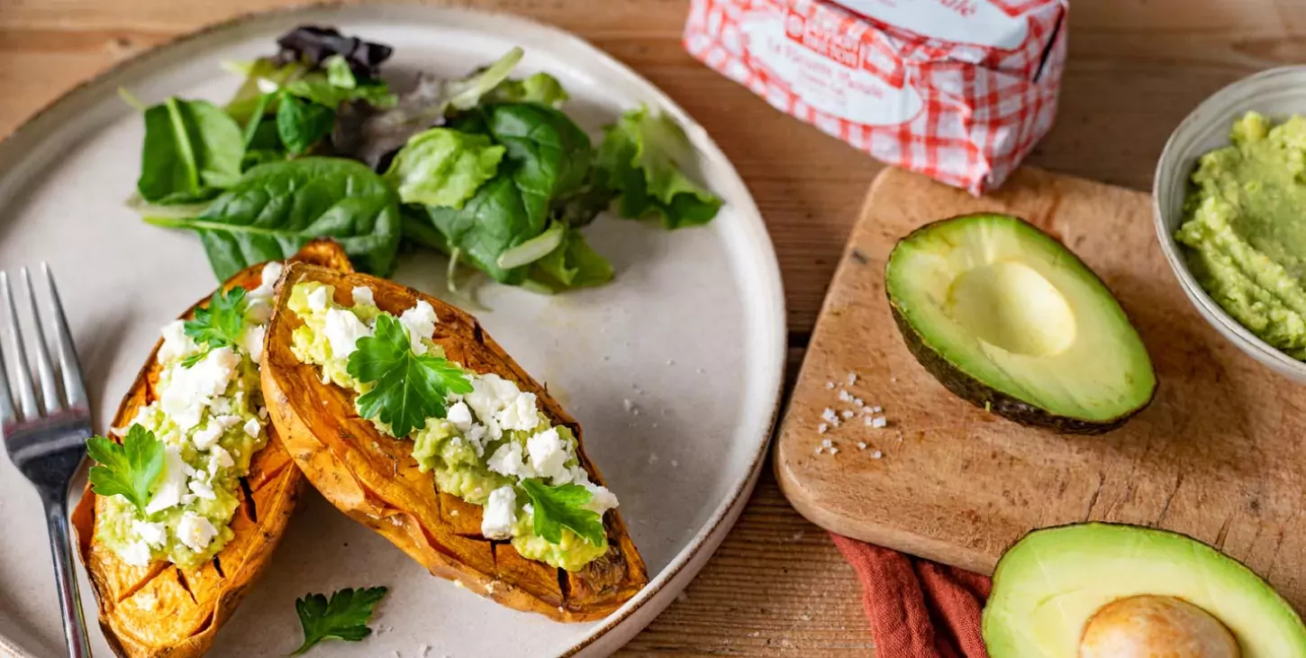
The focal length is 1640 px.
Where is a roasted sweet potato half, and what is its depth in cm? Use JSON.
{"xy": [414, 492], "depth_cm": 50.7}
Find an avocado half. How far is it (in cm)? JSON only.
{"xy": [1018, 324], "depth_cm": 58.3}
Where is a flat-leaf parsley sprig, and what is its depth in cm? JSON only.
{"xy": [403, 379], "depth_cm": 50.4}
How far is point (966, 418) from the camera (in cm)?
57.6
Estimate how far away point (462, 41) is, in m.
0.694
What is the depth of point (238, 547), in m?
0.518
